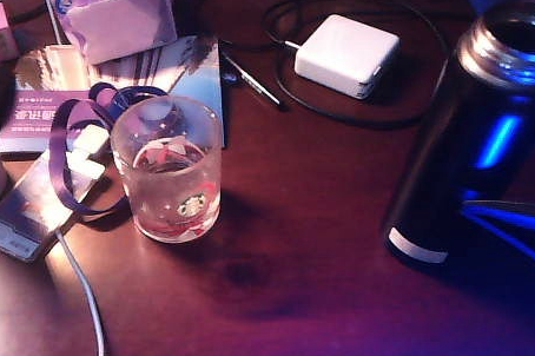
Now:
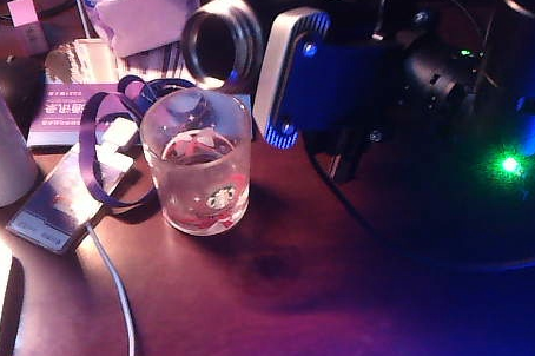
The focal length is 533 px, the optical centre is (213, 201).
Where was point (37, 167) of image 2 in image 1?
[6, 174]
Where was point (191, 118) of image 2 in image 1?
[162, 126]
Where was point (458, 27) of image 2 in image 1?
[424, 40]
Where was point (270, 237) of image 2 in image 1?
[241, 244]
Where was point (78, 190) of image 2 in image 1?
[48, 197]
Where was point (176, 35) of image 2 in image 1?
[148, 44]
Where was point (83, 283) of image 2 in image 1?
[52, 292]
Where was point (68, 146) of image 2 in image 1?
[38, 153]
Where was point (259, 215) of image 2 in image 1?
[230, 222]
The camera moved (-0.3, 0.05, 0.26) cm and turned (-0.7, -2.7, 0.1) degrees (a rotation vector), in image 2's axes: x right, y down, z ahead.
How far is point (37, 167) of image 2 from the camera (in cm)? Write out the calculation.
In image 1: (6, 174)
Lens distortion: small
Corrected for the turn = (6, 174) rotated by (0.7, 2.7, -0.1) degrees = (34, 168)
Parallax in x = 34 − 37 = -3 px, too small to triangulate
Depth by eye ≈ 46.8 cm
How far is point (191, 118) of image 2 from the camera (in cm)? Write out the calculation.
In image 1: (162, 126)
Lens distortion: small
Corrected for the turn = (162, 126) rotated by (0.7, 2.7, -0.1) degrees = (187, 120)
Parallax in x = 187 − 191 = -4 px, too small to triangulate
Depth by eye ≈ 38.6 cm
